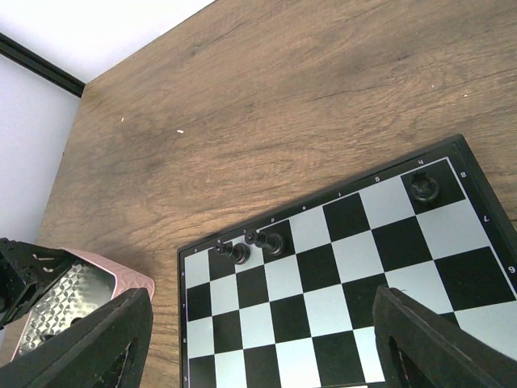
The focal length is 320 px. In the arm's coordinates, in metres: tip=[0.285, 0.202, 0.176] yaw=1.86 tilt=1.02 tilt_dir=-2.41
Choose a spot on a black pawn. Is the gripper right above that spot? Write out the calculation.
Black pawn: pixel (273, 242)
Going straight down, the gripper lands at: (397, 327)
Gap right in the image ≈ -0.079 m
Gap up in the image ≈ 0.065 m
Image right, in the arm's axes = (cos(yaw), sin(yaw)) = (cos(1.86), sin(1.86)) = (-0.285, 0.958)
Image up, in the arm's axes = (-sin(yaw), cos(yaw)) = (-0.958, -0.285)
Move = gap right × image right + gap up × image up = -0.079 × (-0.285, 0.958) + 0.065 × (-0.958, -0.285) = (-0.040, -0.094) m
Target = tip + move = (0.285, 0.202) + (-0.040, -0.094) = (0.245, 0.108) m
Length of the move = √((-0.040)² + (-0.094)²) = 0.102 m
Lined up (within 0.02 m)? 0.102 ≥ 0.02, so no
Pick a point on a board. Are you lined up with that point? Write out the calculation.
Board: pixel (284, 321)
Going straight down, the gripper lands at: (397, 327)
Gap right in the image ≈ -0.079 m
Gap up in the image ≈ 0.006 m
Image right, in the arm's axes = (cos(yaw), sin(yaw)) = (cos(1.86), sin(1.86)) = (-0.285, 0.958)
Image up, in the arm's axes = (-sin(yaw), cos(yaw)) = (-0.958, -0.285)
Move = gap right × image right + gap up × image up = -0.079 × (-0.285, 0.958) + 0.006 × (-0.958, -0.285) = (0.017, -0.077) m
Target = tip + move = (0.285, 0.202) + (0.017, -0.077) = (0.302, 0.125) m
Length of the move = √(0.017² + (-0.077)²) = 0.079 m
Lined up (within 0.02 m)? 0.079 ≥ 0.02, so no
